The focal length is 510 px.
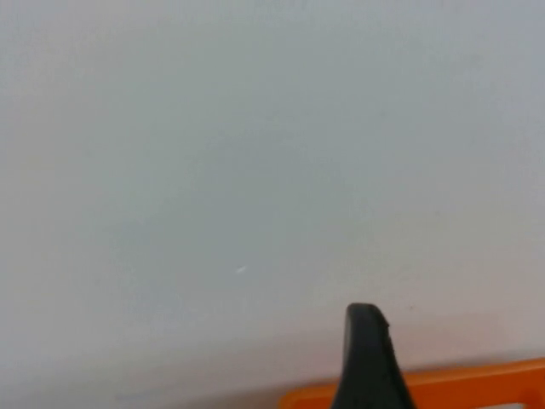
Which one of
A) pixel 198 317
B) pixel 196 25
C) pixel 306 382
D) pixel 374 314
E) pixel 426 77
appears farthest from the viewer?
pixel 306 382

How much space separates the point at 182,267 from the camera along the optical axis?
0.255 m

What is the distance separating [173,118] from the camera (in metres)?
0.220

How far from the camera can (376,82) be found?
237mm

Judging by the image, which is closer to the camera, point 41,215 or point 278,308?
point 41,215

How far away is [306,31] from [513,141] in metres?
0.130

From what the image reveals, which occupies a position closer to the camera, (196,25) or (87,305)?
(196,25)

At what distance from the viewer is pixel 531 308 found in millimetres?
327

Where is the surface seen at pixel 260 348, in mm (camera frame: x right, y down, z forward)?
(-5, 77, 292)

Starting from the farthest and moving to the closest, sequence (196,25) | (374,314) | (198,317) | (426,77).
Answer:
1. (198,317)
2. (426,77)
3. (196,25)
4. (374,314)

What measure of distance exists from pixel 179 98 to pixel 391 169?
0.112 m

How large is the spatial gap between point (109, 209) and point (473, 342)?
23.8 centimetres

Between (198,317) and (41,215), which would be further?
(198,317)

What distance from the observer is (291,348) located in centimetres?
29.8

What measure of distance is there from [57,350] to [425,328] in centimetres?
21.0

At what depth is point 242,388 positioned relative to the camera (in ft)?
0.989

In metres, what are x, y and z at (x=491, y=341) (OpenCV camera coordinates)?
(0.142, 0.083, 0.331)

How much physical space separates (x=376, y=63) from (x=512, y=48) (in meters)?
0.070

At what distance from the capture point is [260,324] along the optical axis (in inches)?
11.17

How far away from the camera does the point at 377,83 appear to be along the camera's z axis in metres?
0.237

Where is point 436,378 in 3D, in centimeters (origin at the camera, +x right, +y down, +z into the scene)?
(8.7, 8.7, 26.9)

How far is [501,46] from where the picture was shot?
0.245m

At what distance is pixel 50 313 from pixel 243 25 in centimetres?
16.0
